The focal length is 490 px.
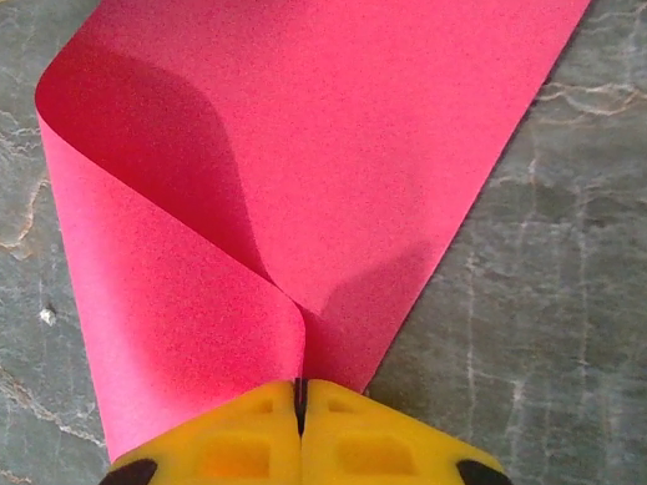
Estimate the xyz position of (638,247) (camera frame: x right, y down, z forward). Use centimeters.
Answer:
(4.6, 0.1, 7.3)

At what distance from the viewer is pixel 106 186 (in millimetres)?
117

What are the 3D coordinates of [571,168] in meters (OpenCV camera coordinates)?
(0.038, -0.011, 0.076)

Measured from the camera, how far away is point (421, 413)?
8.8 cm

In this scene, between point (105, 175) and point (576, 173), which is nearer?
point (576, 173)

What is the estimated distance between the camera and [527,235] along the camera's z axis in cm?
7.9

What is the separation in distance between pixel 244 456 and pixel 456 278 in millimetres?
44

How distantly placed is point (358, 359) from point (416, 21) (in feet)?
0.202

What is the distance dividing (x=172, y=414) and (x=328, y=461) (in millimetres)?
56

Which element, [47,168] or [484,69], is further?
[47,168]

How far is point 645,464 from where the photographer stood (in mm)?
74

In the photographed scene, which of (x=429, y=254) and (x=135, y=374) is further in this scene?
(x=135, y=374)

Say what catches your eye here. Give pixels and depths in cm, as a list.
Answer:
- paper [375, 115]: 8.8 cm

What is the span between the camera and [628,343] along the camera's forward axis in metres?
0.074

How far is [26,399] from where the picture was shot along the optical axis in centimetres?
13.5

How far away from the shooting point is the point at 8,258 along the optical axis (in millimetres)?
136

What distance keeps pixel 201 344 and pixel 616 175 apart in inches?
3.27

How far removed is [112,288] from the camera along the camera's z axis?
113 mm
